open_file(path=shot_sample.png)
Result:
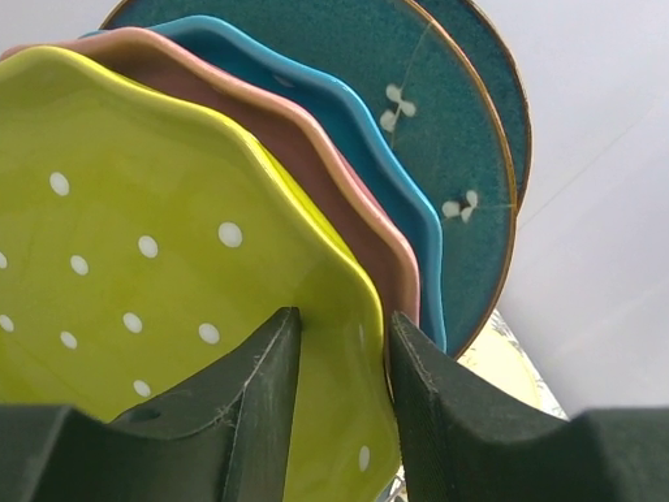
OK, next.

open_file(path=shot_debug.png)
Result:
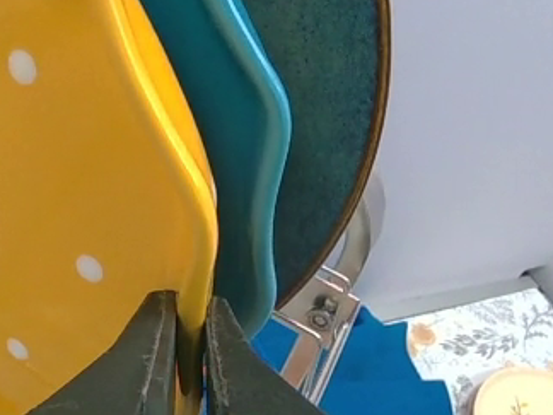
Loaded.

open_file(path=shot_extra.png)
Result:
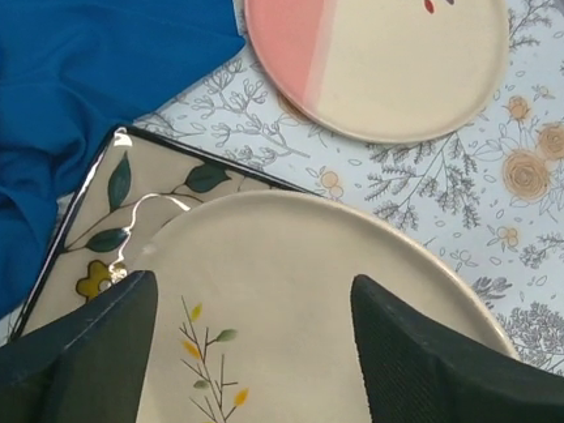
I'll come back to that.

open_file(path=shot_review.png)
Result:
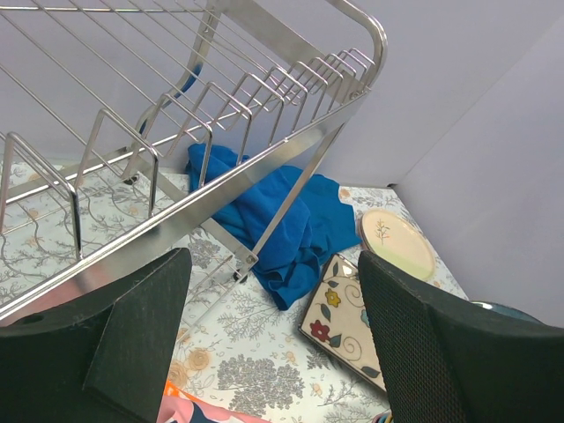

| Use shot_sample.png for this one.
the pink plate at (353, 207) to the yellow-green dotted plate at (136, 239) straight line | 0.069 m |
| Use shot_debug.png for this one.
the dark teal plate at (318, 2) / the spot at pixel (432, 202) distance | 0.534 m |
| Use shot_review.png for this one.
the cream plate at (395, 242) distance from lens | 0.816 m |
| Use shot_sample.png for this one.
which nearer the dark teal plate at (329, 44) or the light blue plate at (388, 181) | the light blue plate |
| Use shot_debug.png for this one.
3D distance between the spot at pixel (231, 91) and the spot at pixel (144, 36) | 0.023 m |
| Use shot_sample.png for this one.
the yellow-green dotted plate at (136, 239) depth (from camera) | 0.158 m |
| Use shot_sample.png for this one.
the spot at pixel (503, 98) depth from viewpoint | 0.261 m |
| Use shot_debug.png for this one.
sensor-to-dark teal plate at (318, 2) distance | 0.156 m |
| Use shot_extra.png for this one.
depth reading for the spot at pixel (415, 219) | 0.375 m |
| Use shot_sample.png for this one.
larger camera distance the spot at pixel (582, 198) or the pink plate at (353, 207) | the spot at pixel (582, 198) |
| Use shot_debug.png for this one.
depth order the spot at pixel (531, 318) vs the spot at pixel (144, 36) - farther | the spot at pixel (531, 318) |
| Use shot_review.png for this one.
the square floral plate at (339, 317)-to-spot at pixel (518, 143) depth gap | 0.183 m |
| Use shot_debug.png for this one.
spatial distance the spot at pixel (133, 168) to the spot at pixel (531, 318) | 0.798 m |
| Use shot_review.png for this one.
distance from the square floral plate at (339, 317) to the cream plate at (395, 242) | 0.295 m |
